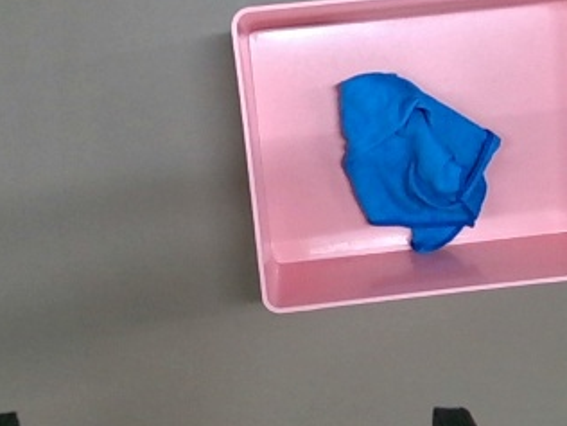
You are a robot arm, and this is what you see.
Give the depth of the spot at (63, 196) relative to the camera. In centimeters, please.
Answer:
63.0 centimeters.
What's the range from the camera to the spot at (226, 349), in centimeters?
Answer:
66.7 centimeters.
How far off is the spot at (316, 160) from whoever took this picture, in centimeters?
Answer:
63.9 centimeters.
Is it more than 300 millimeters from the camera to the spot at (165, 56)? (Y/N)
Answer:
Y.
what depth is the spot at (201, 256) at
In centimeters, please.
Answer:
64.6 centimeters.
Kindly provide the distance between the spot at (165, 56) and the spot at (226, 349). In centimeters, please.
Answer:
27.8 centimeters.
